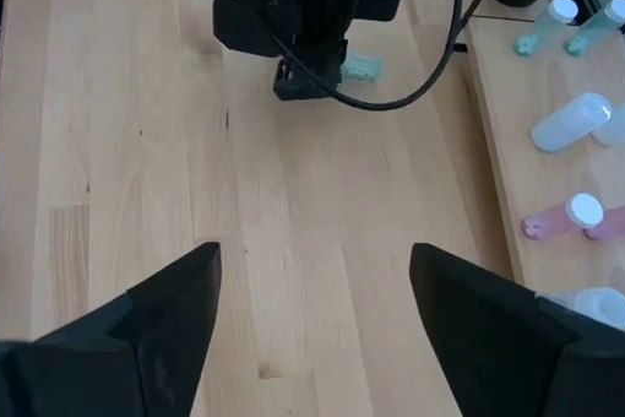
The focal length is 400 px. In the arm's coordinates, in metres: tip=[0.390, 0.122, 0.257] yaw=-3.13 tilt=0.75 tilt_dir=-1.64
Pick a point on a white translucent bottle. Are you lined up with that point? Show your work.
White translucent bottle: at (561, 11)
Spot straight below the gripper: (267, 326)
Error right in the image ≈ 0.276 m
Error up in the image ≈ 0.289 m
Image right, in the arm's axes = (cos(yaw), sin(yaw)) = (cos(-3.13), sin(-3.13)) = (-1.000, -0.012)
Image up, in the arm's axes = (-sin(yaw), cos(yaw)) = (0.012, -1.000)
Move = error right × image right + error up × image up = 0.276 × (-1.000, -0.012) + 0.289 × (0.012, -1.000) = (-0.273, -0.292) m
New position = tip + move = (0.390, 0.122) + (-0.273, -0.292) = (0.117, -0.170) m
Distance to move = √((-0.273)² + (-0.292)²) = 0.400 m
Lined up (within 0.02 m)? 0.400 ≥ 0.02, so no
